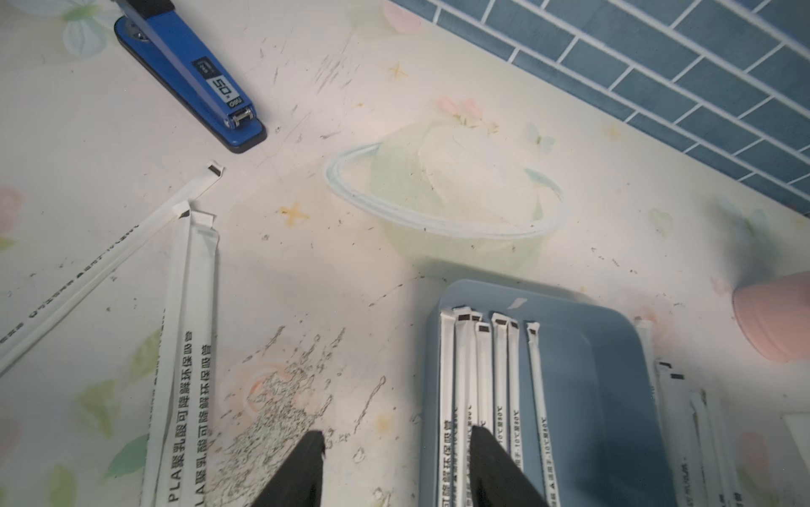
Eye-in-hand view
How far would the fingers have to move in a straight line to touch the blue-and-black stapler seen at (x=158, y=39)? Answer in m. Tell me briefly.

About 0.30 m.

How far would the fingers have to move in a straight line to touch the blue-grey storage tray seen at (x=603, y=425)? Answer in m. Tell me briefly.

About 0.25 m.

